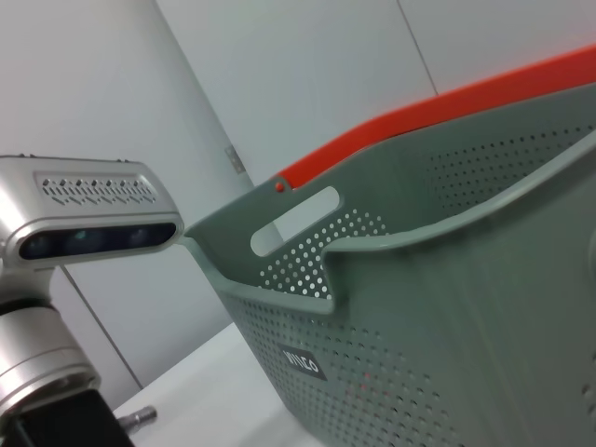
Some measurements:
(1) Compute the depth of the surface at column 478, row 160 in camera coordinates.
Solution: Approx. 508 mm.
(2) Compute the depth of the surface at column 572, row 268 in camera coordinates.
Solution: Approx. 234 mm.
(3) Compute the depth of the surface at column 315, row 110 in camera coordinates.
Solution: Approx. 655 mm.
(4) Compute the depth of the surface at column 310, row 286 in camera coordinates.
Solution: Approx. 575 mm.
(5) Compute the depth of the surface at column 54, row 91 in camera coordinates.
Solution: Approx. 742 mm.
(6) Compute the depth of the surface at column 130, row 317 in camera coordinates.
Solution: Approx. 810 mm.
